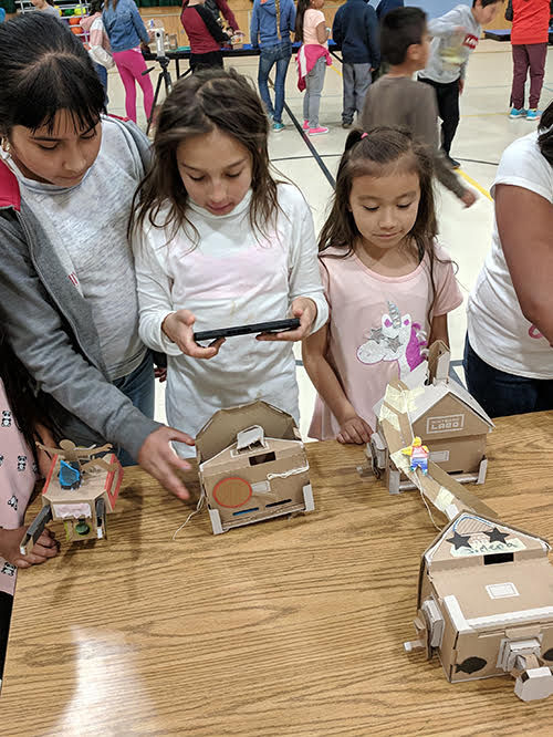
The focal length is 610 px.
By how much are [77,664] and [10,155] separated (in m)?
0.81

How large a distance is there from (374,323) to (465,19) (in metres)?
3.61

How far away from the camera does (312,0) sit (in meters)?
5.64

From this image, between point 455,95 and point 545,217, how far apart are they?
3918 millimetres

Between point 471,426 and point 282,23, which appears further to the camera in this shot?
point 282,23

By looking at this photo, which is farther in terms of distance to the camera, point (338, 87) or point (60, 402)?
point (338, 87)

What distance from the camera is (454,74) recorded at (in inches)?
171

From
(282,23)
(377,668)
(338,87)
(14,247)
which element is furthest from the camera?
(338,87)

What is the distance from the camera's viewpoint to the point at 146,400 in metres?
1.44

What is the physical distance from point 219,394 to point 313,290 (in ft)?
0.98

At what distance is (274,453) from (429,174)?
73 centimetres

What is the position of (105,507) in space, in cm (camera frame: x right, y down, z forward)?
(-28, 23, 101)

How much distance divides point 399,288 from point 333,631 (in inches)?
29.4

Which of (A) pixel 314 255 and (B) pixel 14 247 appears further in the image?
(A) pixel 314 255

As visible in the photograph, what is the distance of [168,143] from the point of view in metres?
1.06

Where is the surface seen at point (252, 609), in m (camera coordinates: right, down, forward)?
(-0.04, 0.36, 0.92)

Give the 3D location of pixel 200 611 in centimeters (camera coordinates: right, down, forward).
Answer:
(-11, 37, 92)

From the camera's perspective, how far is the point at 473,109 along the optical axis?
22.8ft

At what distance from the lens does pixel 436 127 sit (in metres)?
3.09

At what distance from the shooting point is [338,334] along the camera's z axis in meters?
1.40

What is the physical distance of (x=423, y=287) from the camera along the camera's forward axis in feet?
4.47

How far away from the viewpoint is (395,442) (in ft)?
3.39

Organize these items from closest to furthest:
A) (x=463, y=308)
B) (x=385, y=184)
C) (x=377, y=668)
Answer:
(x=377, y=668) < (x=385, y=184) < (x=463, y=308)
